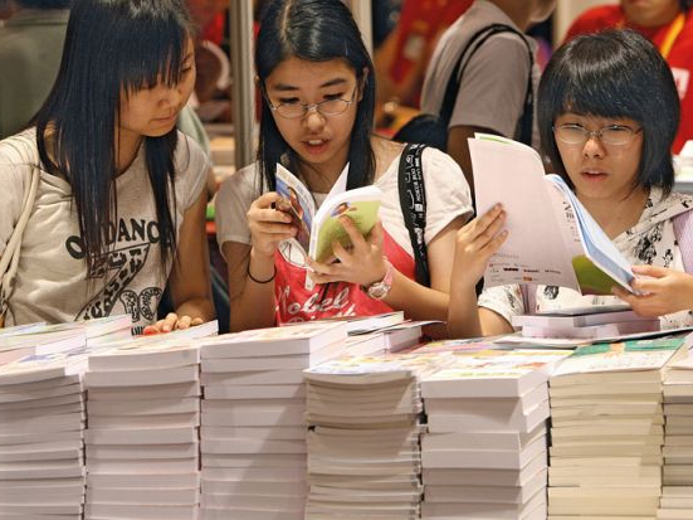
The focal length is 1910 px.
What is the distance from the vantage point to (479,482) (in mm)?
3284

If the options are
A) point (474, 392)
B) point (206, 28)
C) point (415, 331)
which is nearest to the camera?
point (474, 392)

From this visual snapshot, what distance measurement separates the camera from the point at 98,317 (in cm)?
481

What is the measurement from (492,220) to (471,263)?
187 millimetres

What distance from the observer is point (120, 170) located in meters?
4.90

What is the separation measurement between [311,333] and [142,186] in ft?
4.60

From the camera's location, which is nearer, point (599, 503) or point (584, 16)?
point (599, 503)

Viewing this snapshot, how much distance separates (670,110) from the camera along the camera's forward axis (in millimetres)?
4327

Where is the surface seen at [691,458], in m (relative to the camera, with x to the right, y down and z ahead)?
(0.60, 0.34, 3.31)

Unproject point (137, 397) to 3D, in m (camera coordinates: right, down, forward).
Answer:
(-0.41, 0.27, 3.73)

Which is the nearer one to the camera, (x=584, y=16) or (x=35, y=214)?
(x=35, y=214)

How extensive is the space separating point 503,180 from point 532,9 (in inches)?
118

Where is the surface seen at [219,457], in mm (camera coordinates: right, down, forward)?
(-245, 380, 3676)

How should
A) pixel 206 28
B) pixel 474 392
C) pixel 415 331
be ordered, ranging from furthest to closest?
pixel 206 28 > pixel 415 331 > pixel 474 392

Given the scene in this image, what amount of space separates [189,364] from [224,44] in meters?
4.38

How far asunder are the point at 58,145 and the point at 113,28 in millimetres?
338

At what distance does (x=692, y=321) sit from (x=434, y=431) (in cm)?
115

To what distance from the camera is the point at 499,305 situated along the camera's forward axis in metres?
4.59

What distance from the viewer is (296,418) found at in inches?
141

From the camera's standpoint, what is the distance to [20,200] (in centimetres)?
469

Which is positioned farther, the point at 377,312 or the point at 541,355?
the point at 377,312

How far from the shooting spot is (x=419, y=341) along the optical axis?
170 inches

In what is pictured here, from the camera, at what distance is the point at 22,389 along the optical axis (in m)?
3.80
